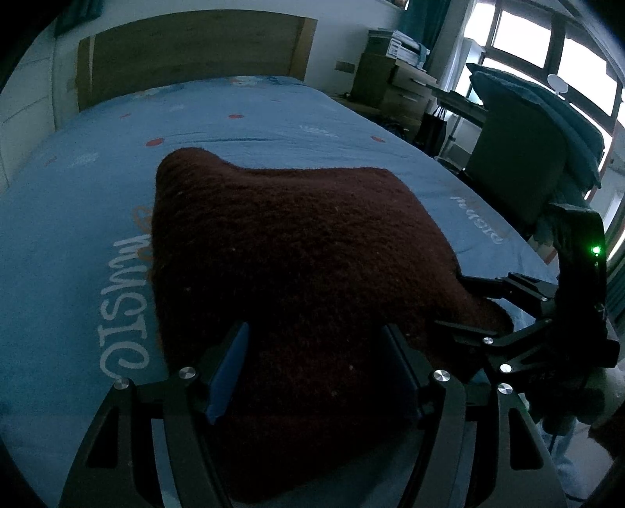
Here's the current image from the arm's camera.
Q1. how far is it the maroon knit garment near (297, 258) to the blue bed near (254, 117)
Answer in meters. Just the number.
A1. 0.574

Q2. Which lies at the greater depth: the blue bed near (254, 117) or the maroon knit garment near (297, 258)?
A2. blue bed

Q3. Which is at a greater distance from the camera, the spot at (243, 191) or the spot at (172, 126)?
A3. spot at (172, 126)

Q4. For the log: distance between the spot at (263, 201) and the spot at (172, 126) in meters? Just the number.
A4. 0.519

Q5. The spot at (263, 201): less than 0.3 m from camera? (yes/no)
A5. yes

